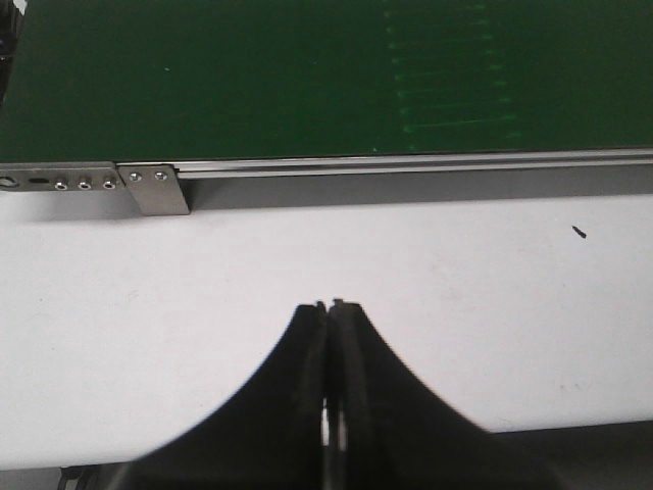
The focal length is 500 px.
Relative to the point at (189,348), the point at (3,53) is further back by 6 cm.
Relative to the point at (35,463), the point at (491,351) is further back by 5 cm.
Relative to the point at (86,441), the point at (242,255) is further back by 6 cm.
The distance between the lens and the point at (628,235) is 39 cm.
